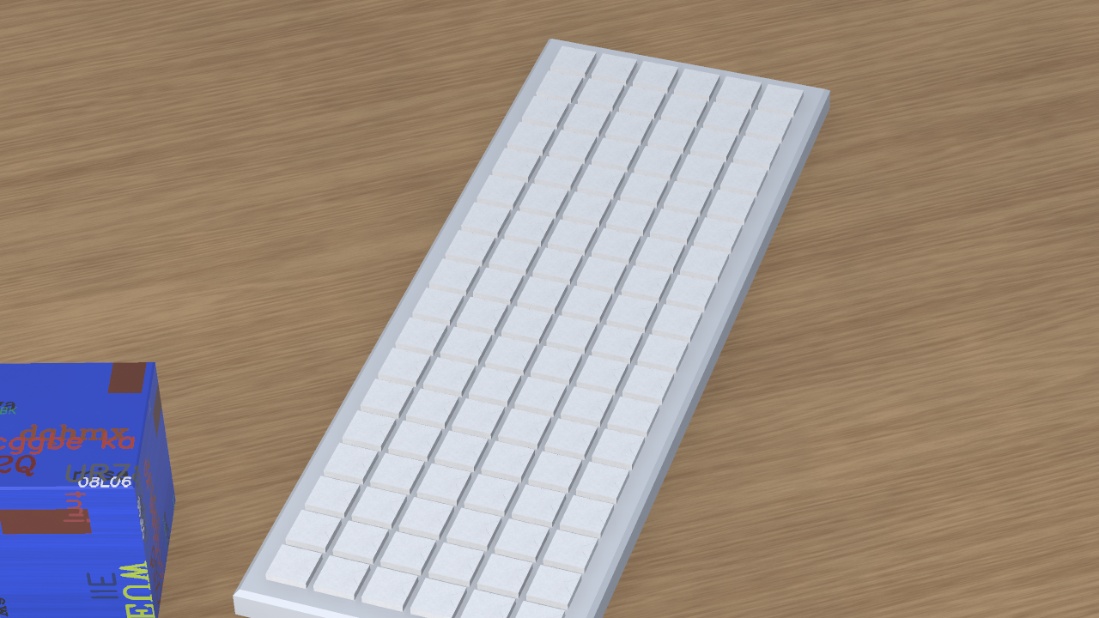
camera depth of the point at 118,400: 1.1 metres
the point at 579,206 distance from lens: 1.3 metres
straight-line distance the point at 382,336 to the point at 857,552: 0.2 metres
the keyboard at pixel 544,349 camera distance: 1.2 metres
